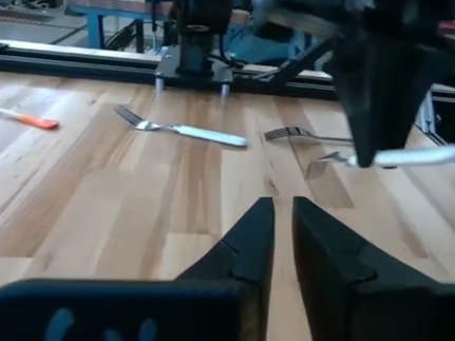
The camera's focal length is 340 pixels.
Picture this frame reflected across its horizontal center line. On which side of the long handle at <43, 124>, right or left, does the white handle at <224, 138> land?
right
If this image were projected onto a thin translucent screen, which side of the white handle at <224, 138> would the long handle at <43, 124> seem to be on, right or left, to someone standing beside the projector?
left
